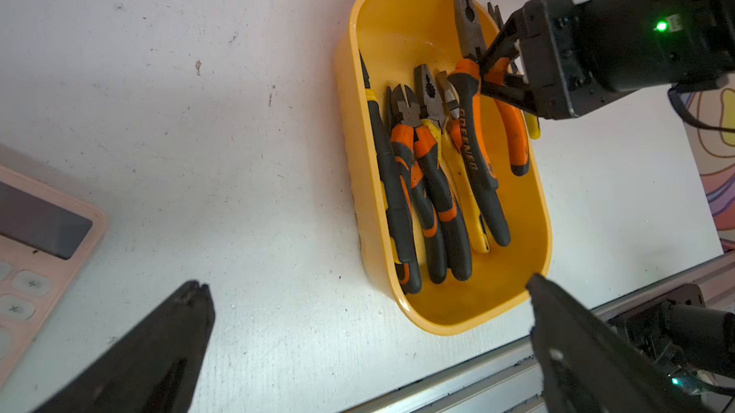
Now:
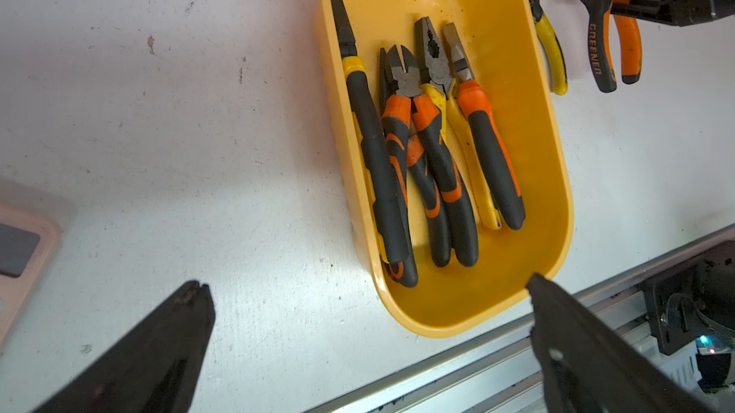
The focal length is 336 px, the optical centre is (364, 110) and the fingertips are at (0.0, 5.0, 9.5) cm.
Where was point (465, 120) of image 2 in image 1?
[457, 152]
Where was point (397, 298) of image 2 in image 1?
[407, 296]
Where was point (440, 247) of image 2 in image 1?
[437, 263]
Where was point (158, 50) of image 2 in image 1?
[204, 72]
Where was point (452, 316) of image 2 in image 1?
[452, 319]
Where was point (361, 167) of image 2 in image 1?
[377, 178]
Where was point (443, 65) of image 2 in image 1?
[438, 104]
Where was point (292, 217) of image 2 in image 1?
[307, 229]
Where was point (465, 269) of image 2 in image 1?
[460, 283]
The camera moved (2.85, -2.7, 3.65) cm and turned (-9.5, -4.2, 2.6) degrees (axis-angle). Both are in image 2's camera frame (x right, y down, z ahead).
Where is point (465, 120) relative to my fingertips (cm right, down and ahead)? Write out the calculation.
In image 1: (457, 152)
Lens distortion: small, but non-square pixels can throw off triangulation
Depth by eye ≈ 27.1 cm
Right of the camera = (x − centre x) × depth / focal length = (465 − 364) × 27.1 / 336 = 8.1 cm
Down from the camera = (y − centre y) × depth / focal length = (120 − 110) × 27.1 / 336 = 0.8 cm
From the fingertips = (right, down, depth) − fingertips = (8.1, 0.8, 27.1) − (0.0, 5.0, 9.5) = (8.1, -4.2, 17.6) cm
Between the fingers? no
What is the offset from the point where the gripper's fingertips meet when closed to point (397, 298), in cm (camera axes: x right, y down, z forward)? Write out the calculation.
In image 1: (407, 296)
Lens distortion: small
Corrected for the turn = (407, 296) rotated by (9.5, 4.2, -2.6) degrees = (435, 228)
Shift in y = 228 − 298 = -70 px
Pixels from centre = 228 − 110 = 118 px
Depth = (focal length × move down − pixels from centre × move ahead) / shift = (336 × (-2.7) − 118 × 3.65) / (-70) = (-907.2 − 430.7) / (-70) = -1337.9 / (-70) = 19.1 cm
Right of the camera ≈ 1.8 cm
Down from the camera ≈ 10.0 cm
From the fingertips = (right, down, depth) − fingertips = (1.8, 10.0, 19.1) − (0.0, 5.0, 9.5) = (1.8, 5.0, 9.6) cm
Between the fingers? no
